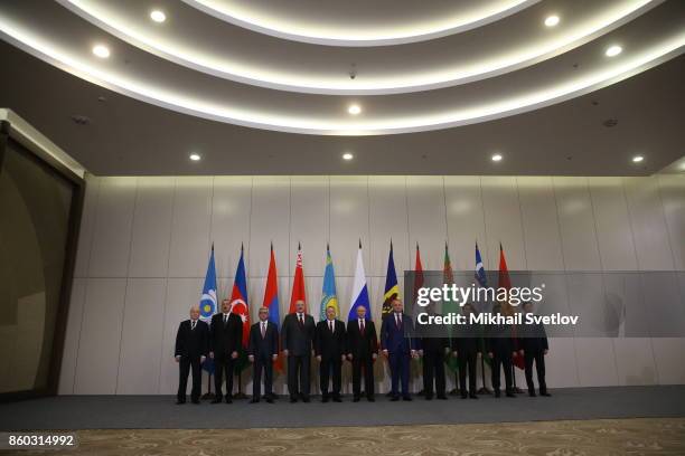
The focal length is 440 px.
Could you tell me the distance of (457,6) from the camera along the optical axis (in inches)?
201

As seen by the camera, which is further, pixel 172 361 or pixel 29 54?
pixel 172 361

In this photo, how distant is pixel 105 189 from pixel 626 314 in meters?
9.88

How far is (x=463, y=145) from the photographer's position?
6883 mm

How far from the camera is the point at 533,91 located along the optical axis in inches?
235

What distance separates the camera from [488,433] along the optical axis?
3.89 m

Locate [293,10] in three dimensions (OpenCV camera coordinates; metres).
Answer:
(-0.57, -2.55, 5.16)

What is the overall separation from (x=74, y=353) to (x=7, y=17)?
538 centimetres

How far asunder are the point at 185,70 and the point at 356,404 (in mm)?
4874

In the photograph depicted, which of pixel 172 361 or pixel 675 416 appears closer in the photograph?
pixel 675 416

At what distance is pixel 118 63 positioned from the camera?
5324 mm

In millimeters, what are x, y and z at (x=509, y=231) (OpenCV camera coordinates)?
(3152, 74, 8297)

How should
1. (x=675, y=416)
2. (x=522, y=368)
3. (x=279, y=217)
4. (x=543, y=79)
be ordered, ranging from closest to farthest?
(x=675, y=416), (x=543, y=79), (x=522, y=368), (x=279, y=217)

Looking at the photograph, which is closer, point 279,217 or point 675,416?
point 675,416

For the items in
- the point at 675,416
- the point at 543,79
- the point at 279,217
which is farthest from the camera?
the point at 279,217

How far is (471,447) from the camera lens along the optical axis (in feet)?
11.0

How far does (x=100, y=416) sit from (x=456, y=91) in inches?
233

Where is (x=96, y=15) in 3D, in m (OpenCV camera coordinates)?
(-2.73, -2.37, 4.89)

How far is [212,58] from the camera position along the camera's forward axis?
567cm

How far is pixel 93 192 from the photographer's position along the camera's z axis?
8242 millimetres

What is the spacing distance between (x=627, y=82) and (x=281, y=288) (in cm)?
588

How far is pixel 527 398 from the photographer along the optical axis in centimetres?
630

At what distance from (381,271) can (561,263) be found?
3349 mm
